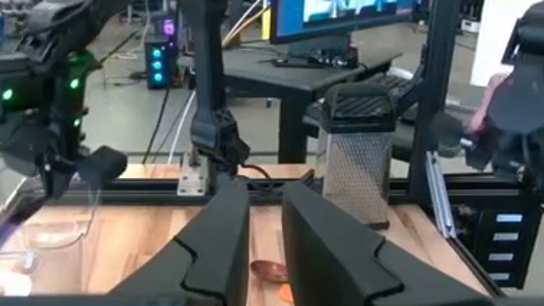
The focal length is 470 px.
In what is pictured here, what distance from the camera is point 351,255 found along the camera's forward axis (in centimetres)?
7.3

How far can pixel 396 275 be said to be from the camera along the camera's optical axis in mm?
67

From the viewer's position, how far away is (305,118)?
0.855 m

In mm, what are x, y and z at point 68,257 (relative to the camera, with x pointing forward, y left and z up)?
(583, 262, -135)

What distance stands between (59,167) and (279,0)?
0.502 meters

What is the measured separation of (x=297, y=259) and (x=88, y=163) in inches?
21.89

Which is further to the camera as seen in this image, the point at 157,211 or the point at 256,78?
the point at 256,78

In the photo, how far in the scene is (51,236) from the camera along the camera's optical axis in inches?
24.14

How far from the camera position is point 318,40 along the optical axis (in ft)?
3.450

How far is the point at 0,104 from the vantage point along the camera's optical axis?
1.542 ft

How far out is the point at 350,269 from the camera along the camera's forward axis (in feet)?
0.224

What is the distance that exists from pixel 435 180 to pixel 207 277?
26.80 inches

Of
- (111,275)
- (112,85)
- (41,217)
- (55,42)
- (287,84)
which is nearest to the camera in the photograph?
(55,42)

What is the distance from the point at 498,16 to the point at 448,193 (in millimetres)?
3023

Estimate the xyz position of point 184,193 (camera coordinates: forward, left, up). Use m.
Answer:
(0.719, 0.136, -0.062)

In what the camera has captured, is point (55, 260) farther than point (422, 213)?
No

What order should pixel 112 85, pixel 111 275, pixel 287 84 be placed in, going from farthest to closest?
pixel 112 85 → pixel 287 84 → pixel 111 275

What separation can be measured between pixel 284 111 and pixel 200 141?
27.5cm

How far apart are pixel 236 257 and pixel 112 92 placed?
3.490m

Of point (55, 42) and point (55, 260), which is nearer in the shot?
point (55, 42)

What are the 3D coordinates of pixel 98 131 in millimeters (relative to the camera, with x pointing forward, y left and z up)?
(2775, 1071, 131)

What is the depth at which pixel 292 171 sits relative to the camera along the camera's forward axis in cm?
79.4

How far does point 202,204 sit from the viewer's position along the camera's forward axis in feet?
2.337
